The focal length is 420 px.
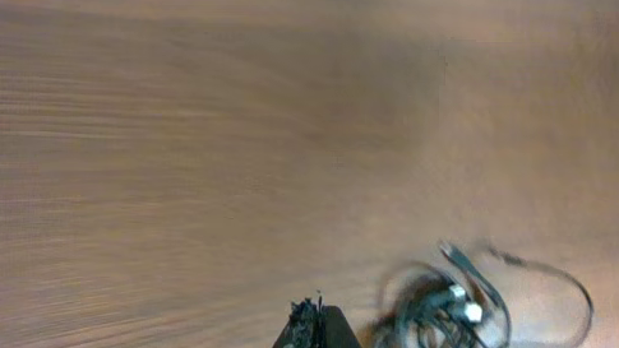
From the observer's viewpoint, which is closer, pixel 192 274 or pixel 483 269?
pixel 192 274

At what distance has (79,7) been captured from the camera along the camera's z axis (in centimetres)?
33.9

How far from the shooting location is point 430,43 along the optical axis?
45.3 cm

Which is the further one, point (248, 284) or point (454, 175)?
point (454, 175)

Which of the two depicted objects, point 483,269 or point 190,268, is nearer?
point 190,268

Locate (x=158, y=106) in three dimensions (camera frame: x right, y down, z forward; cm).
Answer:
(-12.3, -5.5, 34.4)

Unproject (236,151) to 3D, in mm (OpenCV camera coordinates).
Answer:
(-62, -19, 358)

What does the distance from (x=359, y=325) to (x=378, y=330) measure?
20 mm

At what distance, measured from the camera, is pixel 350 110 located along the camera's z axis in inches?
15.85

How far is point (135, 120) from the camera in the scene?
33.6cm

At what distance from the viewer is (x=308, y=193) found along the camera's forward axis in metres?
0.37

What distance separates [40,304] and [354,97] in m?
0.31

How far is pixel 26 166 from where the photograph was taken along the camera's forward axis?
0.30m

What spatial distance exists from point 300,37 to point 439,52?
0.532ft

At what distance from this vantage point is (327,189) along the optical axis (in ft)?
1.24

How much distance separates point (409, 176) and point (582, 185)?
249 millimetres

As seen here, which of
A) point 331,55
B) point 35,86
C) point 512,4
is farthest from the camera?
point 512,4

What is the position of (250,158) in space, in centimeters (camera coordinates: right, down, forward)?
(-5.0, -1.3, 36.0)

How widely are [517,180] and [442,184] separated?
0.341ft

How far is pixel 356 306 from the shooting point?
36.6 centimetres

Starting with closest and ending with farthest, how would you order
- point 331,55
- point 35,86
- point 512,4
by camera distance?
point 35,86 < point 331,55 < point 512,4

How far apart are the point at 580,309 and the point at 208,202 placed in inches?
16.73

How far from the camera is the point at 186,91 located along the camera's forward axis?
354 mm
